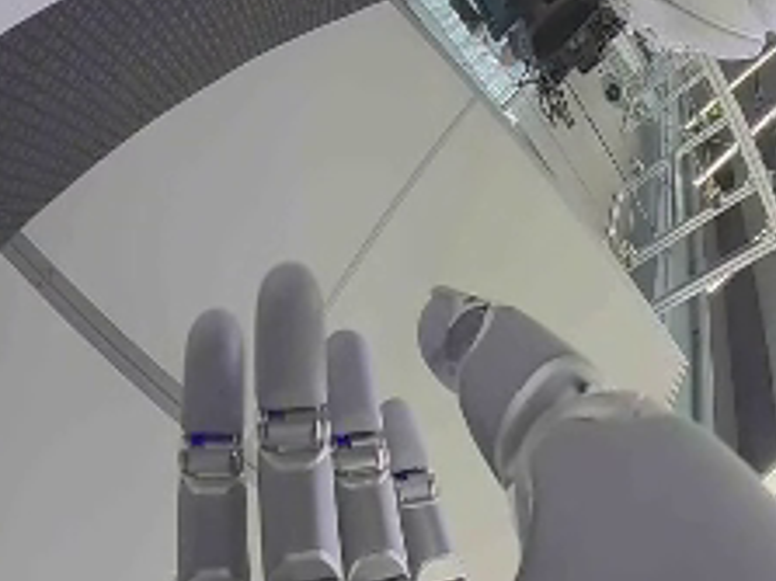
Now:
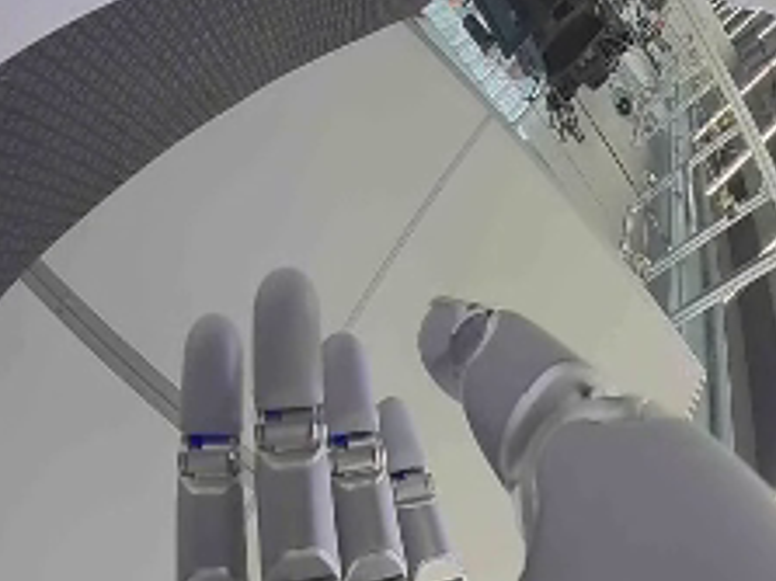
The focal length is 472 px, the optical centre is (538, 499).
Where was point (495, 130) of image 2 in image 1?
[481, 113]
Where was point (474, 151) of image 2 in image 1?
[459, 133]
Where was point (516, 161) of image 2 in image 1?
[503, 145]
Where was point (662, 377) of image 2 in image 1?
[645, 365]
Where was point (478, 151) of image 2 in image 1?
[463, 133]
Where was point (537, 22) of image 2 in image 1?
[527, 5]
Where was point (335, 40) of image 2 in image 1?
[317, 19]
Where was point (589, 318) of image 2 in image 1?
[571, 303]
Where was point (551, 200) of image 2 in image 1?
[535, 184]
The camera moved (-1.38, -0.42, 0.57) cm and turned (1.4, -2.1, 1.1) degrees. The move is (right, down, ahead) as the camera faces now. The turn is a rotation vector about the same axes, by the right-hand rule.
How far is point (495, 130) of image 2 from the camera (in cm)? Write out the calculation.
Match in image 1: (481, 113)
Lens distortion: too large to triangulate
Depth ≈ 118.3 cm
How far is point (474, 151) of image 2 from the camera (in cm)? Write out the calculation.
Match in image 1: (459, 133)
Lens distortion: too large to triangulate
Depth ≈ 117.5 cm
